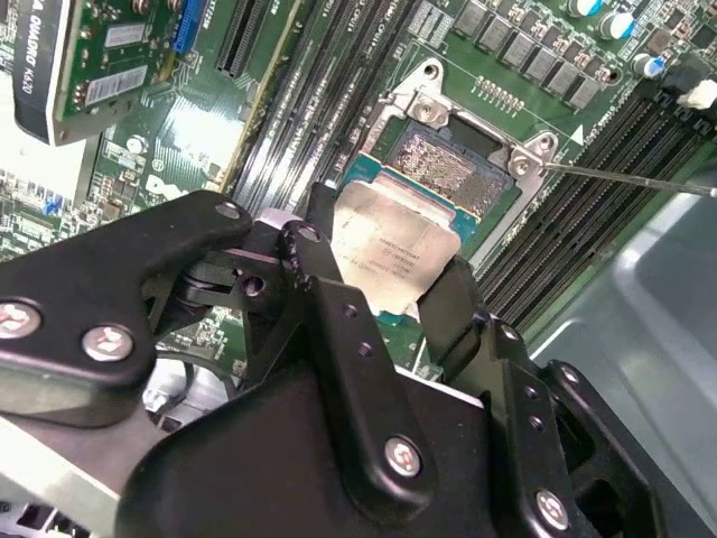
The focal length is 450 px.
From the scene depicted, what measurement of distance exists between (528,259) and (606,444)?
0.396ft

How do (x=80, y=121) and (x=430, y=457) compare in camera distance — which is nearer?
(x=430, y=457)

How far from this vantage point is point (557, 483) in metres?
0.075

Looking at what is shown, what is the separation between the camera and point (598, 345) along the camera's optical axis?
19.6 cm

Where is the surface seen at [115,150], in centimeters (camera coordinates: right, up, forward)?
(-10.4, 4.9, 18.9)

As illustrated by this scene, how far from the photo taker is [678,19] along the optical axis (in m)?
0.157

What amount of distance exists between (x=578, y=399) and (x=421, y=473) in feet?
0.208

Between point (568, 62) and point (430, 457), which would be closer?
point (430, 457)

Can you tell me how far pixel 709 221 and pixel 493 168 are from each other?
3.47 inches

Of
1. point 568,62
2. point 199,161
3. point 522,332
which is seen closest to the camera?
point 568,62

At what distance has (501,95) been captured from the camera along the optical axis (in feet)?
0.567

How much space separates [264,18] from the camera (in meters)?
0.161

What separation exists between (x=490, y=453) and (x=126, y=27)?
140 millimetres

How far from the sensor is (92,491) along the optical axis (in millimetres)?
55

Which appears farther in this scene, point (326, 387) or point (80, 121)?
point (80, 121)

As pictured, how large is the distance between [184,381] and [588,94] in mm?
263

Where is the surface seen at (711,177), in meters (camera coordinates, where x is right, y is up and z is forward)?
(0.147, 0.037, 0.182)

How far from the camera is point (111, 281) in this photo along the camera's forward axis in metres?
0.072

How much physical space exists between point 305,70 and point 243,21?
0.027m

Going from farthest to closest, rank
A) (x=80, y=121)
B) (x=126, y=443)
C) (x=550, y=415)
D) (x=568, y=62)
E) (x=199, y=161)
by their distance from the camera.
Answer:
(x=199, y=161), (x=568, y=62), (x=80, y=121), (x=550, y=415), (x=126, y=443)

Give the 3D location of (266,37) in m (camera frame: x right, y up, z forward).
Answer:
(-0.034, 0.085, 0.165)

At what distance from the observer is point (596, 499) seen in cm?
9.4

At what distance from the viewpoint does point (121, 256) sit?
0.255 ft
